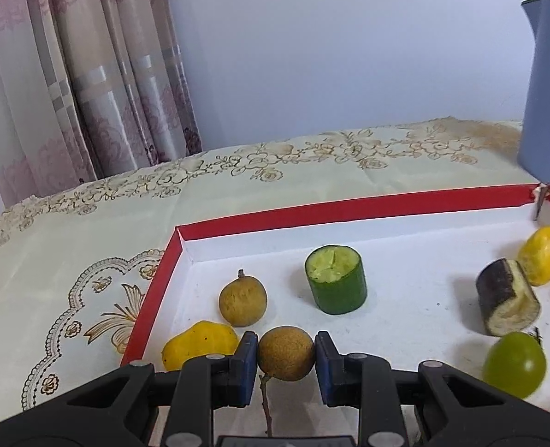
What is the depth value of pixel x=393, y=312?
200 mm
What's the extra depth of pixel x=506, y=0 beyond pixel x=366, y=211?
402 mm
In this picture, how far from the camera is pixel x=14, y=361?
208 mm
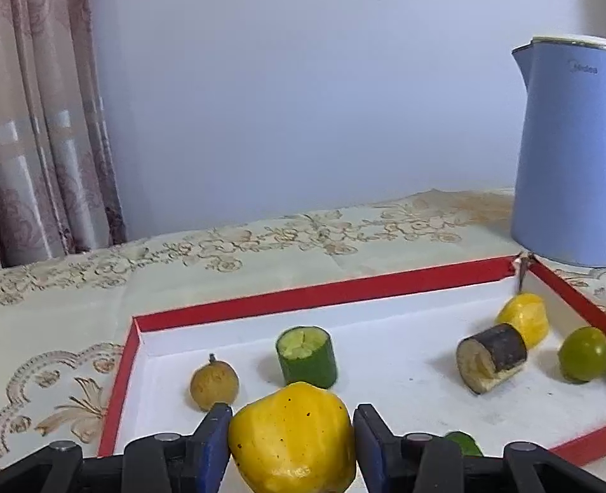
What is the depth value of pixel x=342, y=99?
1104 mm
What's the extra depth of pixel x=151, y=41 beyond pixel x=581, y=309?
810 mm
In this picture, how far from the camera is pixel x=171, y=69?
1136 mm
